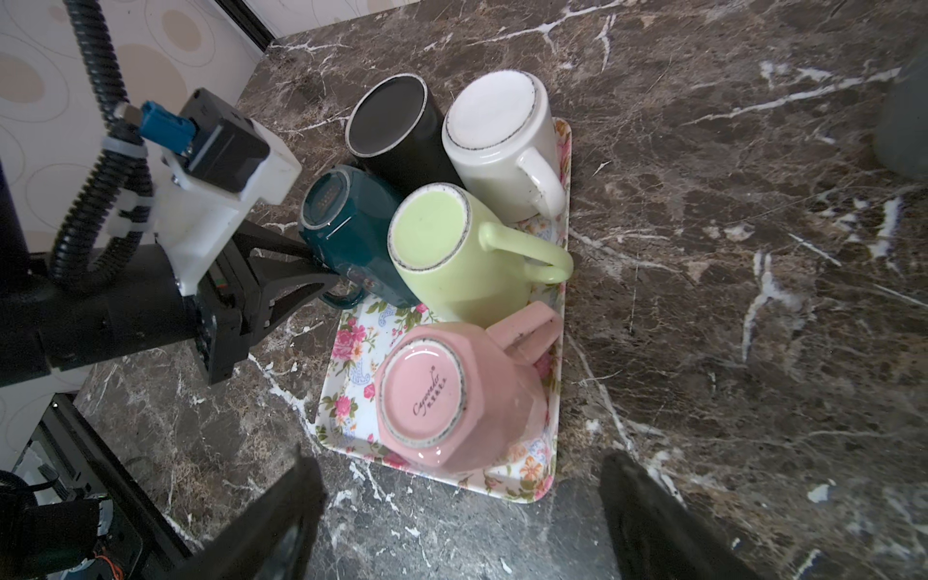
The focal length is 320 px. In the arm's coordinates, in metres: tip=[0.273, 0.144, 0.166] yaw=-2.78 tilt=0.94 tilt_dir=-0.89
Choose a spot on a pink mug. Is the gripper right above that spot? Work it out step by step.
Pink mug: at (422, 391)
Going straight down, the gripper lands at: (547, 455)
Gap right in the picture ≈ -0.040 m
Gap up in the picture ≈ 0.028 m
Picture right, in the arm's axes = (cos(yaw), sin(yaw)) = (cos(-2.78), sin(-2.78)) = (-0.935, -0.354)
Picture up, in the arm's axes = (-sin(yaw), cos(yaw)) = (0.354, -0.935)
Move = gap right * picture right + gap up * picture up = -0.040 * (-0.935, -0.354) + 0.028 * (0.354, -0.935) = (0.047, -0.012) m
New position = tip + move = (0.273, 0.144) + (0.047, -0.012) = (0.320, 0.132) m
Distance to move = sqrt(0.047^2 + (-0.012)^2) = 0.049 m
Lined up (within 0.02 m)? 0.049 >= 0.02, so no
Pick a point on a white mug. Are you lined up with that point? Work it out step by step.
White mug: at (492, 116)
Going straight down, the gripper lands at: (547, 455)
Gap right in the picture ≈ -0.005 m
Gap up in the picture ≈ 0.207 m
Picture right, in the arm's axes = (cos(yaw), sin(yaw)) = (cos(-2.78), sin(-2.78)) = (-0.935, -0.354)
Picture up, in the arm's axes = (-sin(yaw), cos(yaw)) = (0.354, -0.935)
Move = gap right * picture right + gap up * picture up = -0.005 * (-0.935, -0.354) + 0.207 * (0.354, -0.935) = (0.078, -0.192) m
New position = tip + move = (0.273, 0.144) + (0.078, -0.192) = (0.351, -0.048) m
Distance to move = sqrt(0.078^2 + (-0.192)^2) = 0.207 m
Lined up (within 0.02 m)? 0.207 >= 0.02, so no
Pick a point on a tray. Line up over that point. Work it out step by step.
Tray: at (351, 360)
Going straight down, the gripper lands at: (547, 455)
Gap right in the picture ≈ -0.183 m
Gap up in the picture ≈ 0.073 m
Picture right, in the arm's axes = (cos(yaw), sin(yaw)) = (cos(-2.78), sin(-2.78)) = (-0.935, -0.354)
Picture up, in the arm's axes = (-sin(yaw), cos(yaw)) = (0.354, -0.935)
Move = gap right * picture right + gap up * picture up = -0.183 * (-0.935, -0.354) + 0.073 * (0.354, -0.935) = (0.197, -0.003) m
New position = tip + move = (0.273, 0.144) + (0.197, -0.003) = (0.470, 0.141) m
Distance to move = sqrt(0.197^2 + (-0.003)^2) = 0.197 m
Lined up already (within 0.02 m)? 0.197 >= 0.02, so no
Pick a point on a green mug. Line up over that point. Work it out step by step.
Green mug: at (431, 236)
Going straight down, the gripper lands at: (547, 455)
Gap right in the picture ≈ -0.040 m
Gap up in the picture ≈ 0.111 m
Picture right, in the arm's axes = (cos(yaw), sin(yaw)) = (cos(-2.78), sin(-2.78)) = (-0.935, -0.354)
Picture up, in the arm's axes = (-sin(yaw), cos(yaw)) = (0.354, -0.935)
Move = gap right * picture right + gap up * picture up = -0.040 * (-0.935, -0.354) + 0.111 * (0.354, -0.935) = (0.077, -0.090) m
New position = tip + move = (0.273, 0.144) + (0.077, -0.090) = (0.350, 0.054) m
Distance to move = sqrt(0.077^2 + (-0.090)^2) = 0.118 m
Lined up already (within 0.02 m)? 0.118 >= 0.02, so no
